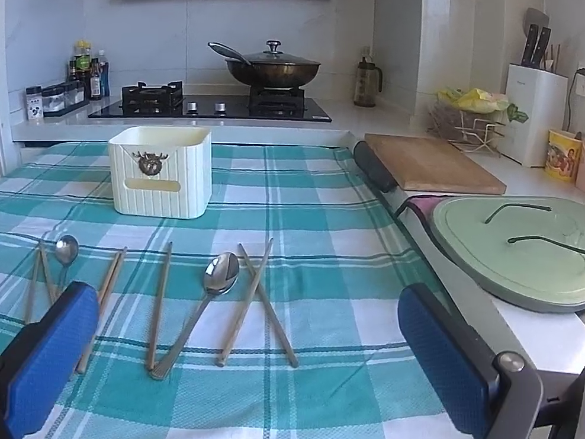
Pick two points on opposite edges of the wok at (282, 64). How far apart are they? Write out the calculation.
Real size ≈ 29.8 cm
Edge pixels: (227, 64), (320, 64)
Apparent size = 320 - 227 = 93 px
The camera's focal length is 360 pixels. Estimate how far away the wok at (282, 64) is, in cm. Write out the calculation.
Distance from the camera = focal length · real size / apparent size = 360 · 29.8 / 93 = 115.4 cm
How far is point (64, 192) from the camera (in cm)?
66.4
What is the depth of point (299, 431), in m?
0.24
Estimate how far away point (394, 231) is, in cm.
53.0
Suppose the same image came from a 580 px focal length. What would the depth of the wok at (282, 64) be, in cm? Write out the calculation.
Distance from the camera = focal length · real size / apparent size = 580 · 29.8 / 93 = 185.8 cm
